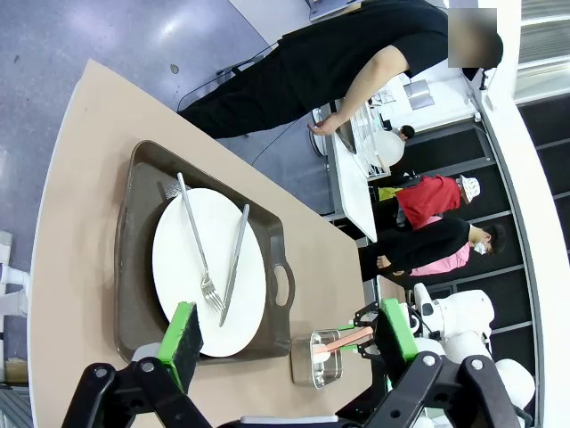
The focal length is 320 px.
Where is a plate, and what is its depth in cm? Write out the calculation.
Location: (191, 267)
Opposite edges: (190, 190), (227, 354)
Size in pixels = √((227 - 190)² + (354 - 190)²) = 168 px
Real size ≈ 25.1 cm
Distance from the camera = focal length · real size / size in pixels = 320 · 25.1 / 168 = 47.8 cm
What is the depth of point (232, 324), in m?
0.486
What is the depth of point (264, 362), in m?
0.560
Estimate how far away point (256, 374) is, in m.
0.527
